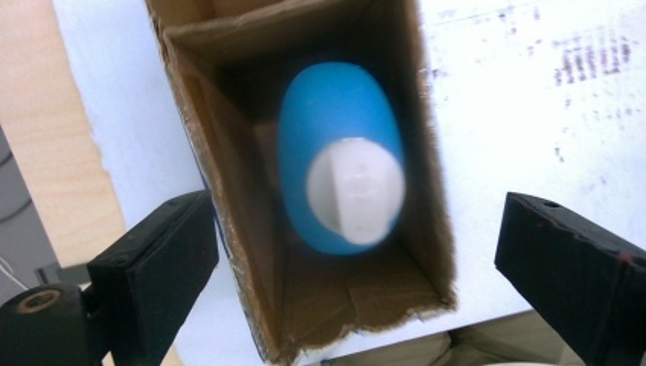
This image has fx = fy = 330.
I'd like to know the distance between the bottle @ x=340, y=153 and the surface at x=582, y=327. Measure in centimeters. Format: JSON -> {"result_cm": 8.3}
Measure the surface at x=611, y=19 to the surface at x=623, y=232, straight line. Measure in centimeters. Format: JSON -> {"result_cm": 21.6}
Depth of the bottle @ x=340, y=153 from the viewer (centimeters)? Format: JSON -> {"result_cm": 12.2}
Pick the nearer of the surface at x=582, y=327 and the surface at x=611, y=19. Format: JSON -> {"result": "surface at x=582, y=327"}
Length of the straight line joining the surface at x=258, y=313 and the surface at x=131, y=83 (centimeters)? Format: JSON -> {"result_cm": 24.6}
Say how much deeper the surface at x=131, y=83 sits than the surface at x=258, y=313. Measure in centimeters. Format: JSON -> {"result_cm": 13.8}
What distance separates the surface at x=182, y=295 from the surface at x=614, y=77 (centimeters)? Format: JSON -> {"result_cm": 41.0}
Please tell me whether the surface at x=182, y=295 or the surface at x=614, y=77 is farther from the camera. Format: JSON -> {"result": "surface at x=614, y=77"}
